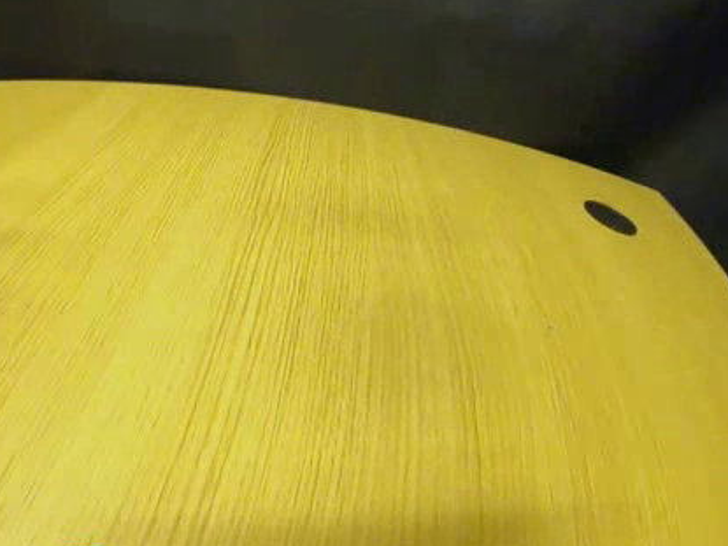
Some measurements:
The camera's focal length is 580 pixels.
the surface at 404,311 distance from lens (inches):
12.5
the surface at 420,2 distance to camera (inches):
22.3
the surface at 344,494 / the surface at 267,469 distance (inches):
1.3
